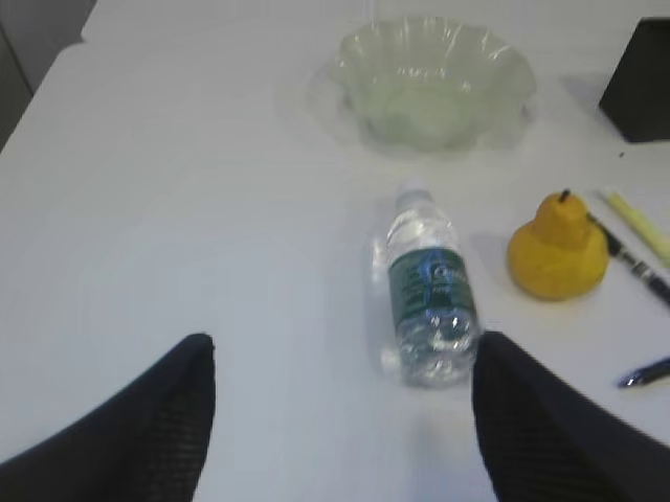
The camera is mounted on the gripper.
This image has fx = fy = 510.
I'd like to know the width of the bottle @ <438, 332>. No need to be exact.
55 millimetres
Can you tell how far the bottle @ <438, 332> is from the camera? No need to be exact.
341 millimetres
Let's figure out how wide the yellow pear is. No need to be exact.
72 millimetres
